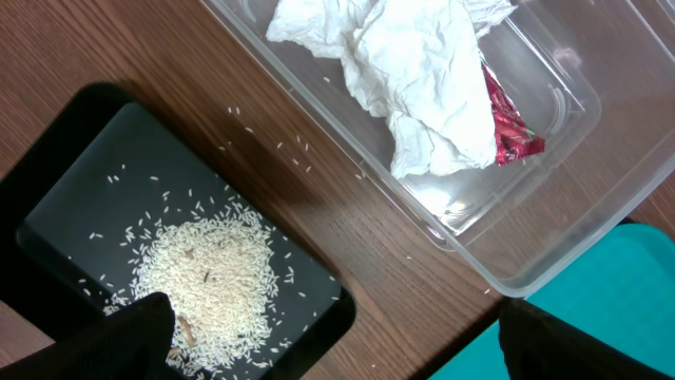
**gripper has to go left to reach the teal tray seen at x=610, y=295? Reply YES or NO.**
NO

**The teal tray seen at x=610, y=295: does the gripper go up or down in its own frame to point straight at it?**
down

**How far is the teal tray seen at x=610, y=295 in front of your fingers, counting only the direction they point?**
178 mm

